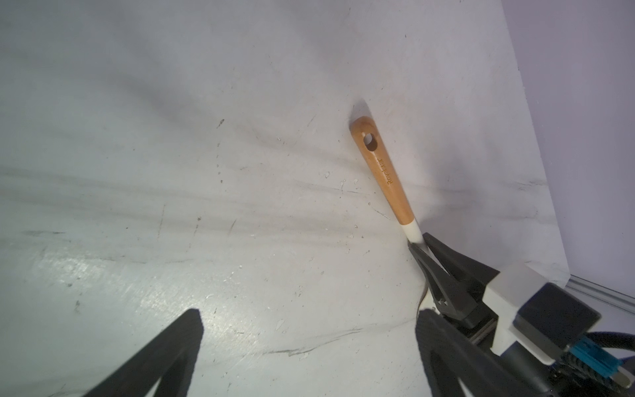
Does the wooden handle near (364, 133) sit on the left-hand side of the gripper in this picture?
Answer: nope
Along the gripper frame's vertical axis, how far is the wooden handle from where the gripper points? No need to be exact.
Answer: up: 45 millimeters
What's the depth of the wooden handle in this frame? No need to be exact.
Answer: around 195 millimeters
